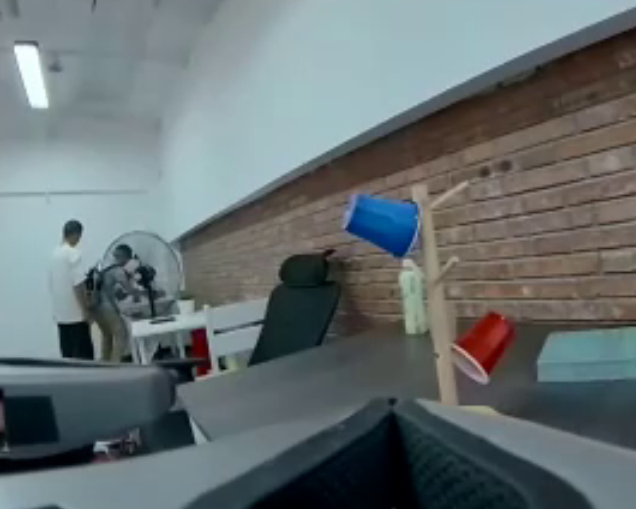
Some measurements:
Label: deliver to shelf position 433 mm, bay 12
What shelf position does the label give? 433 mm
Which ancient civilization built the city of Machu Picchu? Machu Picchu was built by the Inca in the 15th century.
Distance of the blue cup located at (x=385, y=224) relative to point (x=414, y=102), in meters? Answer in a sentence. Measured in 3D, the distance from point (x=414, y=102) to the blue cup located at (x=385, y=224) is 0.74 meters.
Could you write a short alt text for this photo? Two plastic cups hang on a wooden stand on a dark table, with people and a large fan in the background.
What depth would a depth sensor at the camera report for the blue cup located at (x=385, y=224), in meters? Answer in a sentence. Measured from the camera, the blue cup located at (x=385, y=224) is 0.40 meters away.
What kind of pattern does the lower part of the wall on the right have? It has rows of reddish-brown bricks with visible mortar lines between them.
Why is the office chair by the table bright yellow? It isn't yellow; it's black.
